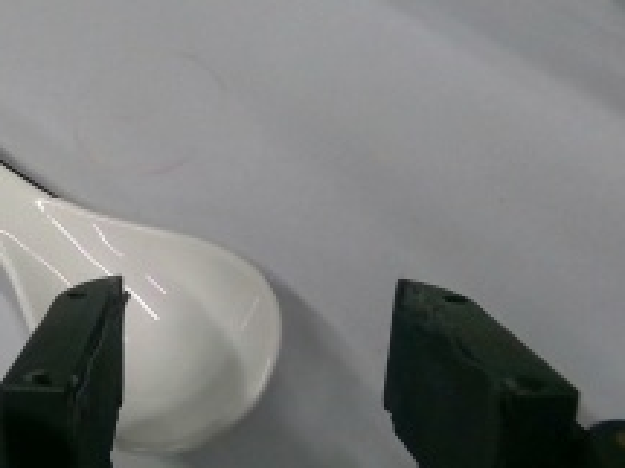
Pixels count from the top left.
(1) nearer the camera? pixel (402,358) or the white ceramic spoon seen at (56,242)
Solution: pixel (402,358)
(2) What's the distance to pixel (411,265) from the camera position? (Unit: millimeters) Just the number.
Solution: 135
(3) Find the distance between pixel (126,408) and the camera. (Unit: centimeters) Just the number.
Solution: 10
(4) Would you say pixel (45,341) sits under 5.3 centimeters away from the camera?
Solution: no
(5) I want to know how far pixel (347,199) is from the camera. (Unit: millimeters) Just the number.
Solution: 143
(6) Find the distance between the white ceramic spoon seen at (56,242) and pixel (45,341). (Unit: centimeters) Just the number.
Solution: 6
